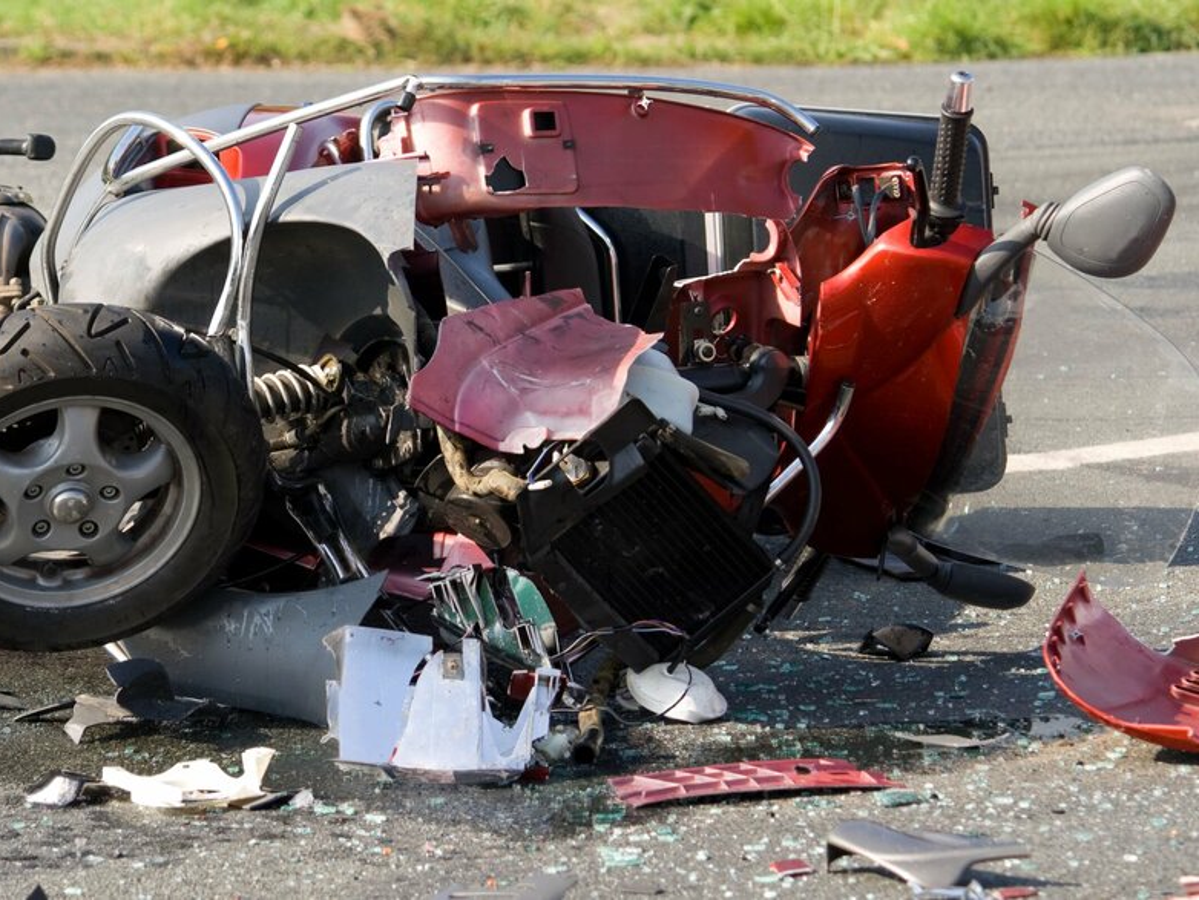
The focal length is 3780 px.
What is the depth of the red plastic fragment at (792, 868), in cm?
712.5
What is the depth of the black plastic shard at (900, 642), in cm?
1009.4
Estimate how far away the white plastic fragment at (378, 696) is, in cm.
833.6
